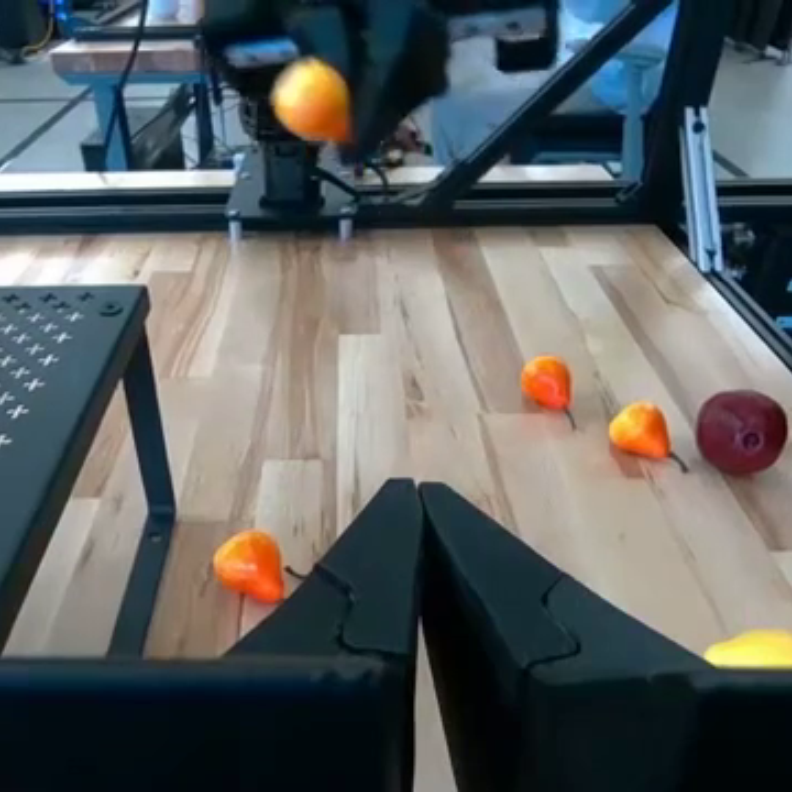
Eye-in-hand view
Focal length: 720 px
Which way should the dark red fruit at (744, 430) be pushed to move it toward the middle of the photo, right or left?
left
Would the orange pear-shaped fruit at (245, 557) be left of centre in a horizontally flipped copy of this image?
no
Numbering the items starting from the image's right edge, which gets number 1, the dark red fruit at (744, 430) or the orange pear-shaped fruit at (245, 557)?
the dark red fruit
